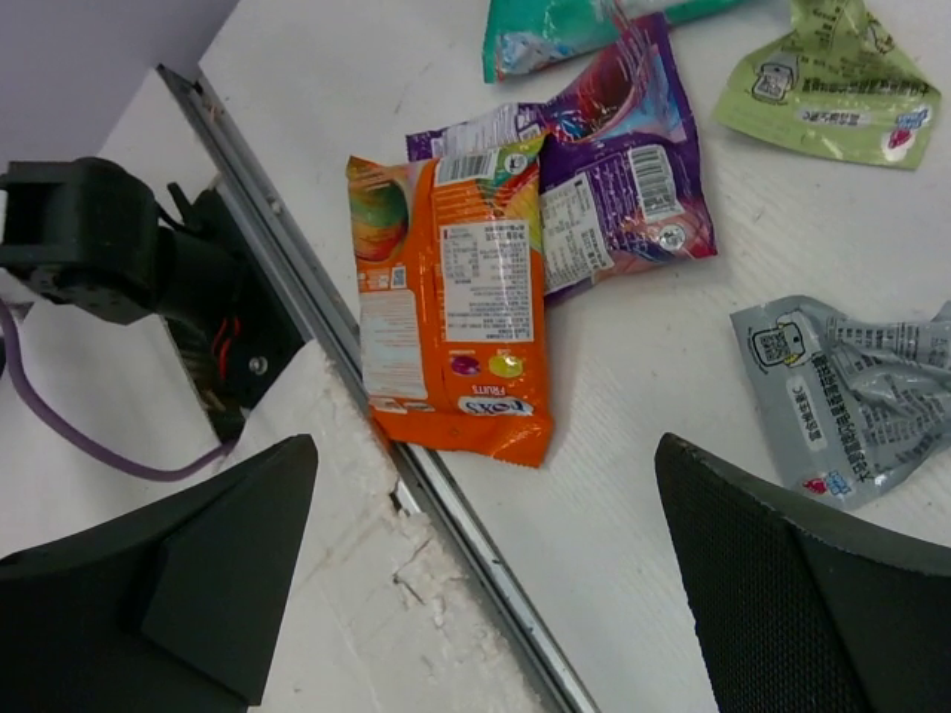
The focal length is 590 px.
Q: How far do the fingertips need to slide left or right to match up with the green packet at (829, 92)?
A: 15.7 cm right
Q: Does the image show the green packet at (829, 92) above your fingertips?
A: yes
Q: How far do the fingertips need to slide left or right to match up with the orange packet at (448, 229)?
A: 1.9 cm left
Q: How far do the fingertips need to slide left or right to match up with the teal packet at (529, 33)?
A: 2.5 cm right
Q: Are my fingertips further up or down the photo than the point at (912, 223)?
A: down
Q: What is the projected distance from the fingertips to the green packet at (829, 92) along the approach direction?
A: 18.2 cm
